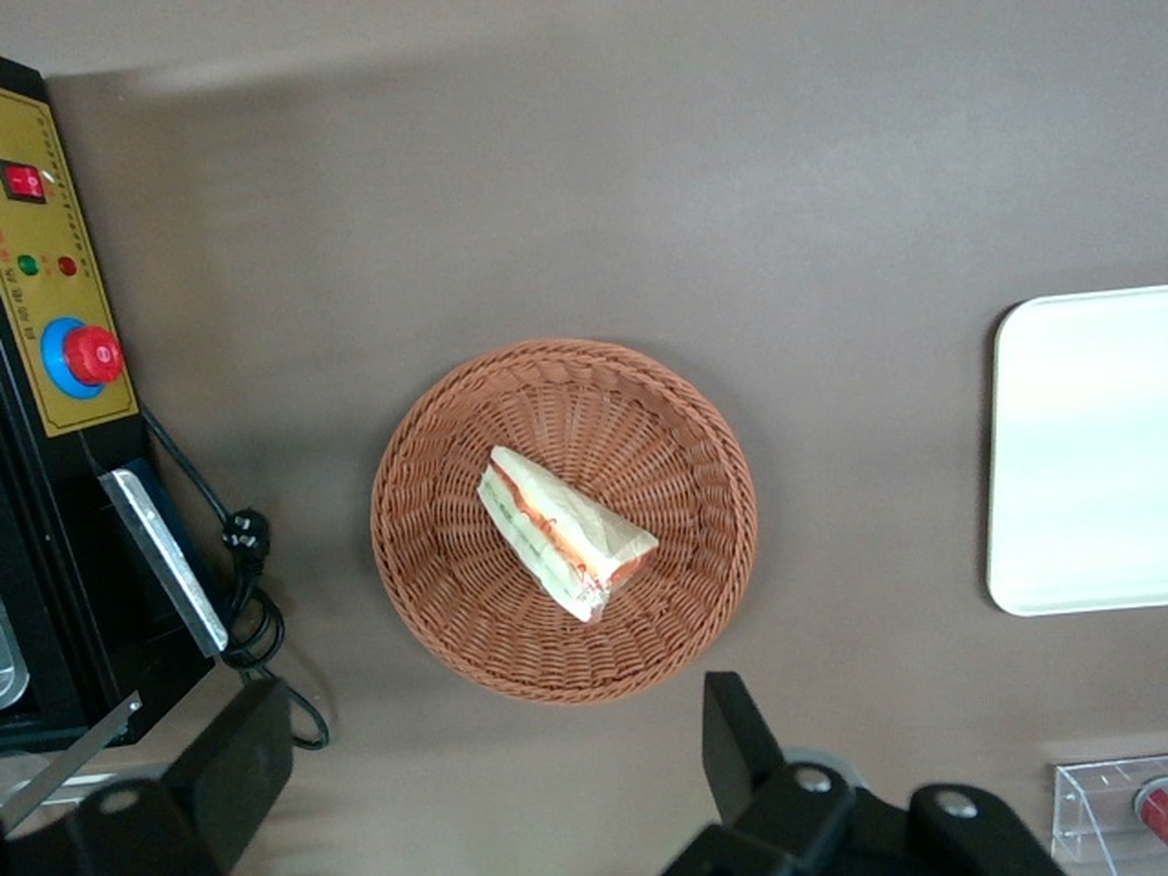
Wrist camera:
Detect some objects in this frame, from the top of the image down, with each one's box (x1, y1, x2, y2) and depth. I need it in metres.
black yellow control box: [0, 60, 210, 750], 0.470 m
white tray: [987, 287, 1168, 615], 0.575 m
red cylindrical object: [64, 325, 124, 385], 0.512 m
brown wicker basket: [370, 339, 757, 704], 0.566 m
wrapped sandwich: [478, 447, 659, 622], 0.496 m
clear plastic box: [1051, 754, 1168, 876], 0.644 m

